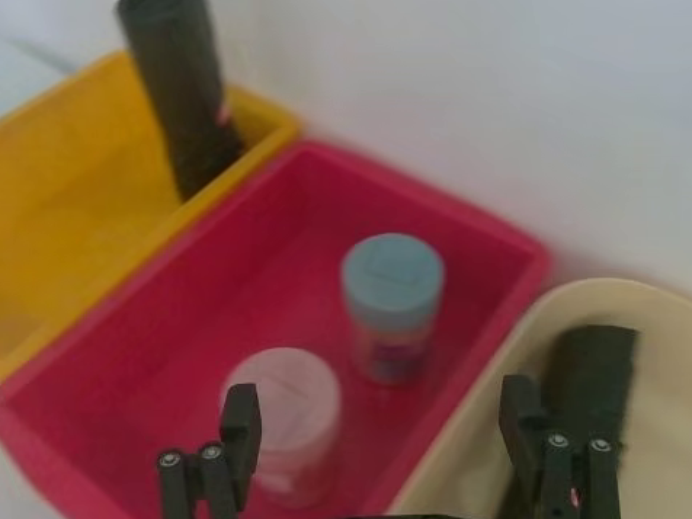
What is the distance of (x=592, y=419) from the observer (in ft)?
0.88

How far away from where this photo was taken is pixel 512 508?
0.27 metres

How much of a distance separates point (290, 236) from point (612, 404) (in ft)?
0.74

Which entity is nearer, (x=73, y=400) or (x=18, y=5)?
(x=73, y=400)

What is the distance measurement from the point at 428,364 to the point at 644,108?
0.570 feet

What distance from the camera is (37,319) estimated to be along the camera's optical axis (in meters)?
0.37

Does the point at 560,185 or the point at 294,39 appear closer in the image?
the point at 560,185

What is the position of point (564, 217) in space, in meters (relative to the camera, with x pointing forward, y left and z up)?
(0.313, -0.120, 0.023)

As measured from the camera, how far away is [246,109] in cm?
39.9

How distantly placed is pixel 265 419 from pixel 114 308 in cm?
11.1

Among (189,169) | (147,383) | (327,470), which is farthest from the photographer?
(189,169)

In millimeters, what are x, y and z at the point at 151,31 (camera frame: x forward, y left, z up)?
(300, 99, 117)

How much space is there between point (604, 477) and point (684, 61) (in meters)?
0.17

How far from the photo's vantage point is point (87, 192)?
1.452 ft

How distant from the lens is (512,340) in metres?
0.27

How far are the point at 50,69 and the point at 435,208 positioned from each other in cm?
41.6

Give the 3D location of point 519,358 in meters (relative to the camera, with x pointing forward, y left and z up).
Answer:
(0.287, -0.089, -0.051)

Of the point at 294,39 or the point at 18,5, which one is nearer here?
the point at 294,39

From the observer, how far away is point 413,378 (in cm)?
32.7

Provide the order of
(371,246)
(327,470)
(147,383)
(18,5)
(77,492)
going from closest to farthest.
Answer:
(77,492)
(327,470)
(371,246)
(147,383)
(18,5)

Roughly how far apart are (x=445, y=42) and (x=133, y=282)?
20.4 centimetres

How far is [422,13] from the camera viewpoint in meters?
0.29

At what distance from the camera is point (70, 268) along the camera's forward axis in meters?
0.40
